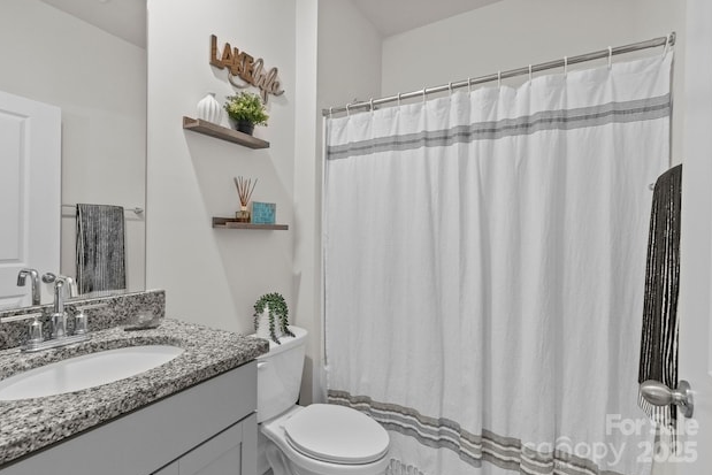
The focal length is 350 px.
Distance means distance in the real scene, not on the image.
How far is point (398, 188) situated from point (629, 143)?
3.03 feet

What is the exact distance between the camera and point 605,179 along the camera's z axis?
131 centimetres

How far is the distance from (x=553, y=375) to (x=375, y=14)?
7.86 feet

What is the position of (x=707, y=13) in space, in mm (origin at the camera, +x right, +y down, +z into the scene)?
(528, -336, 530)

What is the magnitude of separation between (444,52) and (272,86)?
4.38ft

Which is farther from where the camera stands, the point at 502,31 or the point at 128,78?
the point at 502,31

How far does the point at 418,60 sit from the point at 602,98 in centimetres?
155

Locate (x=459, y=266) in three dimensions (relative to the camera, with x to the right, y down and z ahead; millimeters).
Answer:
(464, 128, 1590)

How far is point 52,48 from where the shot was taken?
3.46 feet

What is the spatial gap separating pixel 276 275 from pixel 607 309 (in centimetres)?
150

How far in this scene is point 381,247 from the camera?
70.6 inches

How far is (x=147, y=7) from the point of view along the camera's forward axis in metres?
1.31

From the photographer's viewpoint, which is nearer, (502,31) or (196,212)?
(196,212)

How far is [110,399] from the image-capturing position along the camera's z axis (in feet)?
2.29

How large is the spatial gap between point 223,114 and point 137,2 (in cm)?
48

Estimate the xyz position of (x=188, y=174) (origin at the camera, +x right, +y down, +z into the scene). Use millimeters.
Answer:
(-693, -262, 1466)

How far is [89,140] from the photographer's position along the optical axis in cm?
115

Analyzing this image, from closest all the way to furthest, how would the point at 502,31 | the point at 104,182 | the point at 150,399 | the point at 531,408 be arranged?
1. the point at 150,399
2. the point at 104,182
3. the point at 531,408
4. the point at 502,31

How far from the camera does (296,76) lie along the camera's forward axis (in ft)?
6.68

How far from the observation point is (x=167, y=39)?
1385 millimetres

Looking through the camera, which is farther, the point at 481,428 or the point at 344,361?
the point at 344,361

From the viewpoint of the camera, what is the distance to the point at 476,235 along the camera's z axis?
1543mm

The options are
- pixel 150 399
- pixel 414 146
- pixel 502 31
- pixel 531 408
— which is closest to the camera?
pixel 150 399
